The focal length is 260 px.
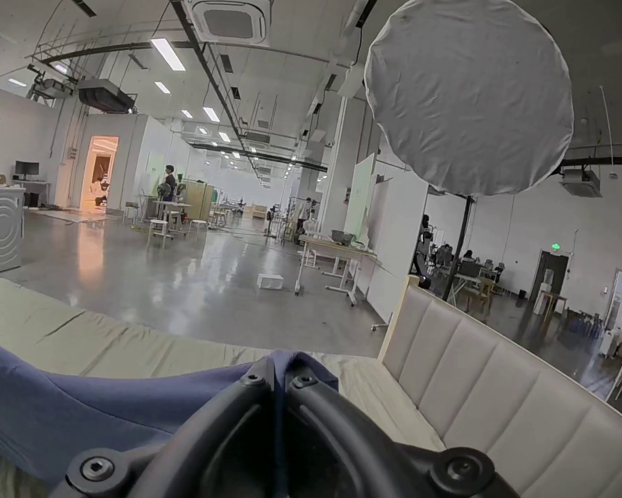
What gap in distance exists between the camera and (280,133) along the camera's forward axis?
24.059 ft

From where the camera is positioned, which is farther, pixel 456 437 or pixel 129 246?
pixel 129 246

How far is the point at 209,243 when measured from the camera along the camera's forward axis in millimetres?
5021

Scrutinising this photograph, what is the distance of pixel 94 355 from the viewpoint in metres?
0.566

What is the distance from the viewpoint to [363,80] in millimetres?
3645

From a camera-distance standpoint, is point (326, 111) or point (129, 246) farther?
point (326, 111)

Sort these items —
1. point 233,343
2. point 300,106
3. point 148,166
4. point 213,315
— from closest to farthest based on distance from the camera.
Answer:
point 233,343
point 213,315
point 148,166
point 300,106

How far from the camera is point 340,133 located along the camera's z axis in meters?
5.671

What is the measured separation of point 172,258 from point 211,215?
3120mm

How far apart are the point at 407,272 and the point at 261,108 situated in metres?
6.845

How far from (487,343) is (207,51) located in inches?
233.30

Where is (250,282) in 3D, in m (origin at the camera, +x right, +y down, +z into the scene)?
(-0.788, 0.448, 3.319)

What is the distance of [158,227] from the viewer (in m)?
4.828

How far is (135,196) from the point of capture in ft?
18.285

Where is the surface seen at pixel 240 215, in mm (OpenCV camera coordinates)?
(-1866, -886, 6658)

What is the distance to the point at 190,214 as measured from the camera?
6.119m

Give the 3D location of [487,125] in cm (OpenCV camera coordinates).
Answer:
(65.6, -44.4, 73.9)

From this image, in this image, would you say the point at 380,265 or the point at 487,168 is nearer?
the point at 487,168

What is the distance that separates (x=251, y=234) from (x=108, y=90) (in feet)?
17.602

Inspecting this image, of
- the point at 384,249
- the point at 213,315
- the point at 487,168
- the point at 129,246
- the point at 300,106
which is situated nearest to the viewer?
the point at 487,168

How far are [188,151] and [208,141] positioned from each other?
69.4 centimetres

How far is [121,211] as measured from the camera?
5.546 metres

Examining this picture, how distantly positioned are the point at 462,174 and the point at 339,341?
5.648ft
